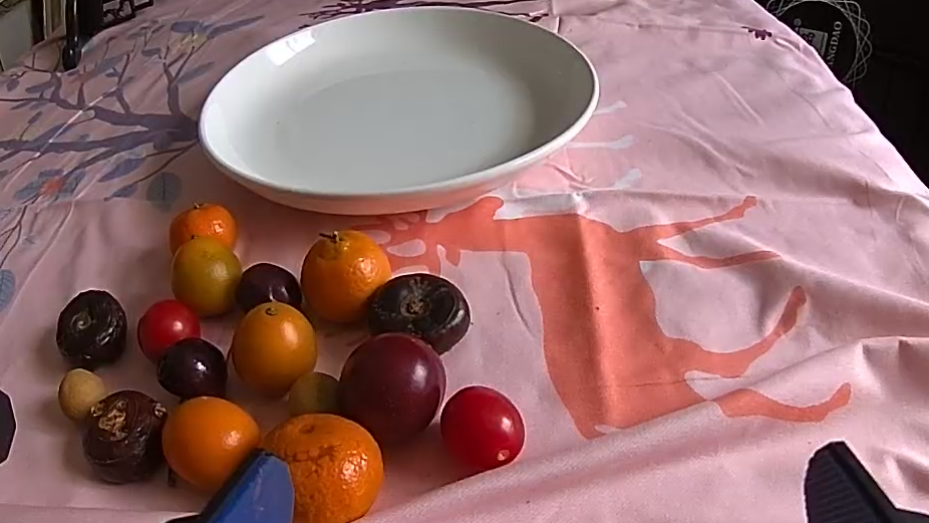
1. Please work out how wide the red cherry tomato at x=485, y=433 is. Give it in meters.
~0.028 meters
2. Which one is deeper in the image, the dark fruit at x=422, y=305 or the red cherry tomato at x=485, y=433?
the dark fruit
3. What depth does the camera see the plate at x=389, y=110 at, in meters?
~0.392 meters
